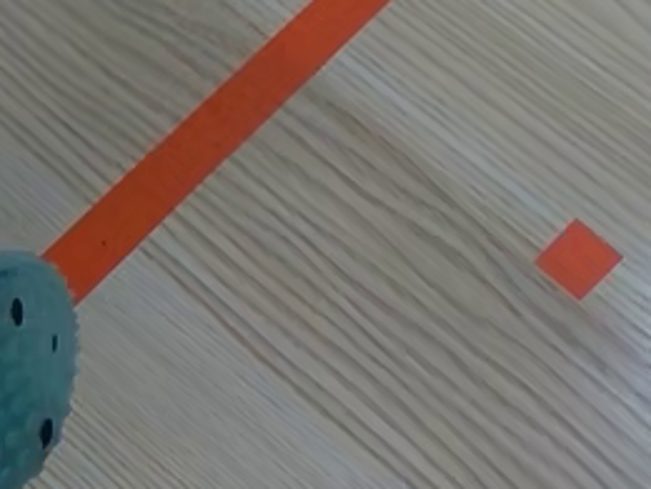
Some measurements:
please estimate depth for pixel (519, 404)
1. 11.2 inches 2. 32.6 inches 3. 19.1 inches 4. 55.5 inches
1. 11.2 inches

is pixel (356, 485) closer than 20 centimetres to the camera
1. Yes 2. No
2. No

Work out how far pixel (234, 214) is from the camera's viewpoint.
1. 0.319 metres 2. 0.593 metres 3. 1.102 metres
1. 0.319 metres

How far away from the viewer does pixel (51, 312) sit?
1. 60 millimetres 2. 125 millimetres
2. 125 millimetres

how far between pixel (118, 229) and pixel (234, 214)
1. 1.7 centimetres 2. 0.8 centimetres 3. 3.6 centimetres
3. 3.6 centimetres

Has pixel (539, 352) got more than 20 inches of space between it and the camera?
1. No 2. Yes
1. No

